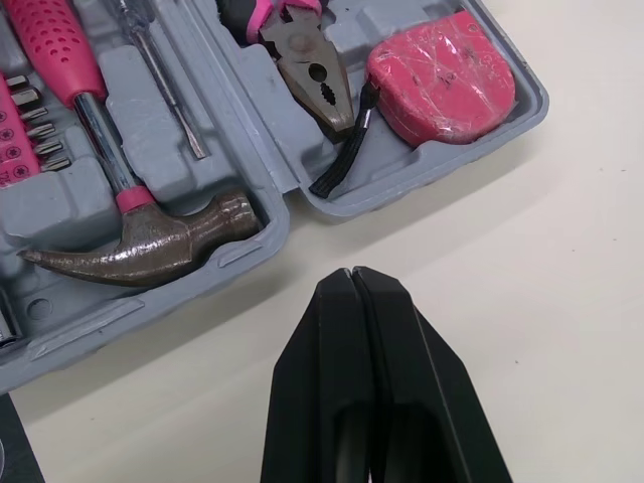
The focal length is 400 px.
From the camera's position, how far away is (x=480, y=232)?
0.543 ft

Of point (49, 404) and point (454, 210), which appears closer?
point (49, 404)

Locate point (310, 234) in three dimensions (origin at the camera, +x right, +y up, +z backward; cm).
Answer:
(-0.5, 0.4, -15.5)

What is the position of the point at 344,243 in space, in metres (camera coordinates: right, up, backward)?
(0.009, 0.000, -0.156)

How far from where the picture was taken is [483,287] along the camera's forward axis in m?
0.159

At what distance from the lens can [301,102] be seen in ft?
0.527

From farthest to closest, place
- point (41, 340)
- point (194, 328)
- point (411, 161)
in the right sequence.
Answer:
point (411, 161) > point (194, 328) > point (41, 340)

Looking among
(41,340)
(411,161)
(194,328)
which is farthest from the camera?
(411,161)

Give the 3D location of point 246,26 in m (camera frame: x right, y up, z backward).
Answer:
(-0.032, 0.092, -0.165)

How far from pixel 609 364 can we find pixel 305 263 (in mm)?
130

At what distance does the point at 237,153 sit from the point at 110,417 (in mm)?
100

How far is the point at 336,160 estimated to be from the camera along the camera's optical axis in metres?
0.154

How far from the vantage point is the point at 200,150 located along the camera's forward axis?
0.148m

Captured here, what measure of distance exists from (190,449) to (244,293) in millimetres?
55

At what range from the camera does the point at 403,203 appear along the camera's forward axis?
0.163 metres

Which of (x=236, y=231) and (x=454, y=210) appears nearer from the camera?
(x=236, y=231)

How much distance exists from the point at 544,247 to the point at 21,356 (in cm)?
19.5

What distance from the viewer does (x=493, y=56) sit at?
16.9cm

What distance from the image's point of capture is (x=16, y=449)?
123 millimetres

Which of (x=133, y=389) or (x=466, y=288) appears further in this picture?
(x=466, y=288)

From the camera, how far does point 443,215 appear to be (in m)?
0.165

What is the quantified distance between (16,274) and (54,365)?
0.124 ft

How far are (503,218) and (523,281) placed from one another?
0.091 ft
